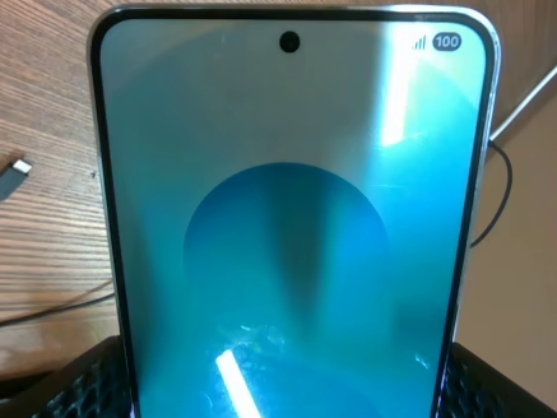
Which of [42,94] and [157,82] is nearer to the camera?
[157,82]

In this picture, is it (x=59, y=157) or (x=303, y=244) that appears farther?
(x=59, y=157)

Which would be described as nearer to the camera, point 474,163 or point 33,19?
point 474,163

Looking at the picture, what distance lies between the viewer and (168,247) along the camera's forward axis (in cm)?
8.5

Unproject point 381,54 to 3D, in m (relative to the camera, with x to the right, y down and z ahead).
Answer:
(0.018, -0.027, 0.071)

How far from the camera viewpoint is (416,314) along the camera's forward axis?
85 millimetres

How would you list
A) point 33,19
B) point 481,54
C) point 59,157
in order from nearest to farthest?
point 481,54
point 33,19
point 59,157

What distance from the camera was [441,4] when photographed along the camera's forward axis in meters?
0.365

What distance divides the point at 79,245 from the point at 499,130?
2.074 ft

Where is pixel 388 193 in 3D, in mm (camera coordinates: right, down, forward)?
(21, -3, 79)

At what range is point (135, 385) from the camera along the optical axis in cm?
9.4

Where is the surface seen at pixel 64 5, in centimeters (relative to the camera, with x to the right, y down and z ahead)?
(-10.4, -9.8, 20.1)

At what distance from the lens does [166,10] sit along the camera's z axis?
72mm

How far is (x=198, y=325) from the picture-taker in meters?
0.090

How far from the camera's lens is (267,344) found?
91 mm

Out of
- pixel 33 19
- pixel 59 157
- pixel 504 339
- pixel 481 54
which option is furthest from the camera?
pixel 504 339

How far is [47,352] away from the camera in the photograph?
0.395 metres

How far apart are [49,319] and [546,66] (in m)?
0.714

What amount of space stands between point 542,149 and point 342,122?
78.0cm

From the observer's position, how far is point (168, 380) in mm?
94

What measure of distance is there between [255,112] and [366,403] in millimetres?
68

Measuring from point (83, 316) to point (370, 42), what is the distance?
0.394 metres
